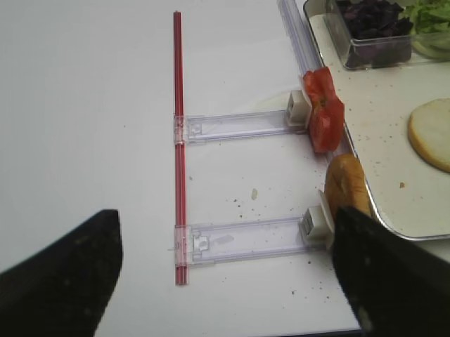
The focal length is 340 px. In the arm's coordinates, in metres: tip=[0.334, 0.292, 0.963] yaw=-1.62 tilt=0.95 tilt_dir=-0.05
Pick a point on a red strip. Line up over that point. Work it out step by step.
Red strip: pixel (181, 179)
Going straight down, the gripper lands at: (225, 317)
Error right in the image ~ -0.047 m
Error up in the image ~ 0.135 m
Image right, in the arm's axes = (cos(yaw), sin(yaw)) = (cos(-1.62), sin(-1.62)) = (-0.049, -0.999)
Image up, in the arm's axes = (-sin(yaw), cos(yaw)) = (0.999, -0.049)
Move = error right * image right + error up * image up = -0.047 * (-0.049, -0.999) + 0.135 * (0.999, -0.049) = (0.137, 0.040) m
Target = tip + move = (0.334, 0.292) + (0.137, 0.040) = (0.471, 0.332) m
Length of the move = sqrt(0.137**2 + 0.040**2) = 0.143 m
Already lined up (within 0.02 m)? 0.143 >= 0.02, so no
